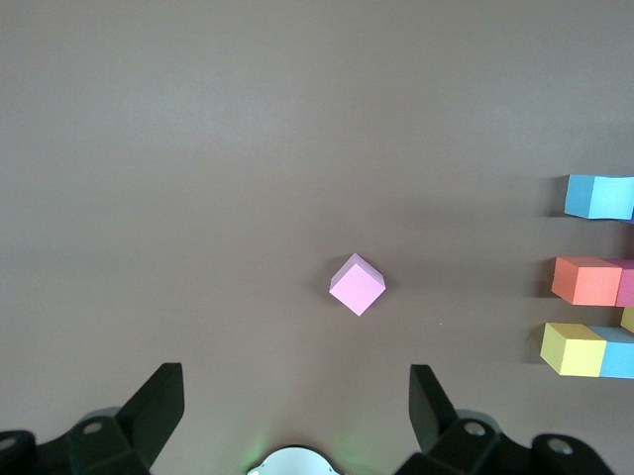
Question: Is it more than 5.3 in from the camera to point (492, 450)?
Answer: No

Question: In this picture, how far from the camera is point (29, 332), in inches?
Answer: 26.9 in

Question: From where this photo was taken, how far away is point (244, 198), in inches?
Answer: 24.2 in

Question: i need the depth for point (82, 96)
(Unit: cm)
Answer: 59.0 cm

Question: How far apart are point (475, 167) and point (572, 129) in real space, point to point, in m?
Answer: 0.151 m

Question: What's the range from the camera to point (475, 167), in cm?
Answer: 59.1 cm

